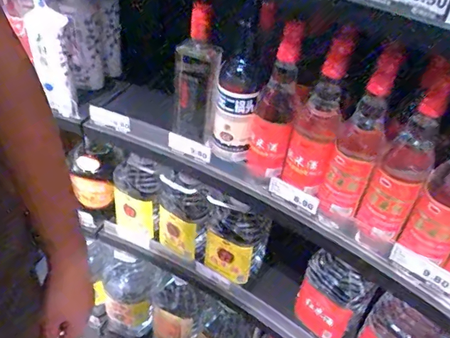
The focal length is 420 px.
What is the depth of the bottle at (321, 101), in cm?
64.0
